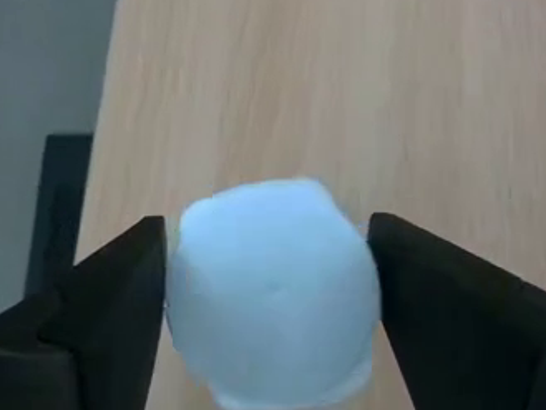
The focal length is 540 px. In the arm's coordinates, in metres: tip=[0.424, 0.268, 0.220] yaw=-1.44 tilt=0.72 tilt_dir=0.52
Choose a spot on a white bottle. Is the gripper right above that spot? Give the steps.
White bottle: pixel (273, 291)
Spot straight below the gripper: (320, 269)
Offset right in the picture ≈ 0.005 m, after correcting for the viewing angle (in raw pixels, the point is left of the landing spot)
Offset up in the picture ≈ -0.011 m
Picture right, in the arm's axes = (cos(yaw), sin(yaw)) = (cos(-1.44), sin(-1.44)) = (0.130, -0.991)
Picture up, in the arm's axes = (-sin(yaw), cos(yaw)) = (0.991, 0.130)
Move = offset right × picture right + offset up × picture up = 0.005 × (0.130, -0.991) + (-0.011) × (0.991, 0.130) = (-0.010, -0.006) m
Goal = tip + move = (0.424, 0.268) + (-0.010, -0.006) = (0.414, 0.262) m
Distance to move = √((-0.010)² + (-0.006)²) = 0.012 m
Lined up (within 0.02 m)? 0.012 < 0.02, so yes
